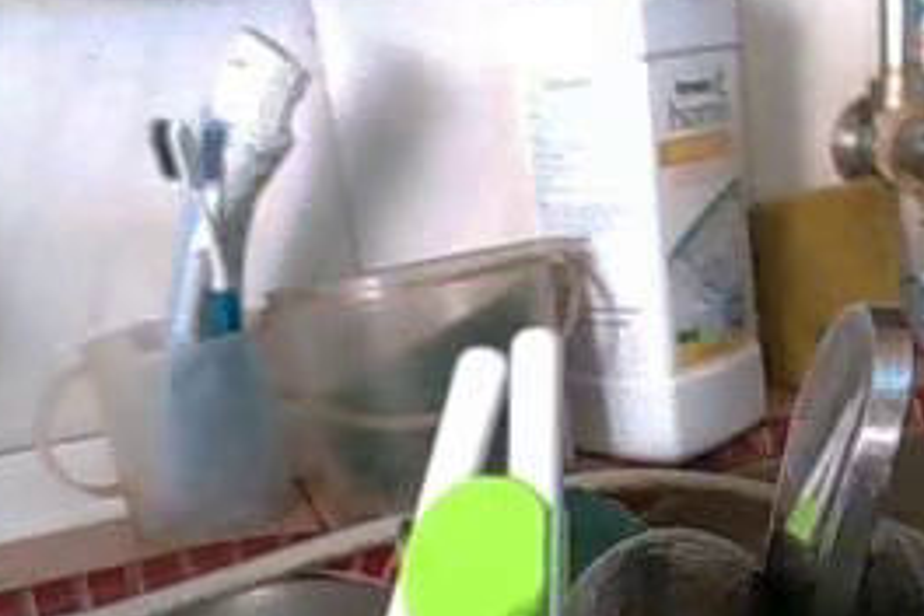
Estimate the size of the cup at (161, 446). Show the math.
True span ≈ 8.7 cm
Edge pixels: (138, 323), (179, 536)
Span in the image = √((179 − 138)² + (536 − 323)²) = 217 px
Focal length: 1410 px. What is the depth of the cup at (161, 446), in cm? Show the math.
Distance = focal length × true span ÷ span in the image = 1410 × 8.7 ÷ 217 = 56.5 cm
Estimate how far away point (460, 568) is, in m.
0.208
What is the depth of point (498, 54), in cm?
62.8
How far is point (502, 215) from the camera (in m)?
0.646
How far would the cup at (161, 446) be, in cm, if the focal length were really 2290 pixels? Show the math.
Distance = focal length × true span ÷ span in the image = 2290 × 8.7 ÷ 217 = 91.8 cm
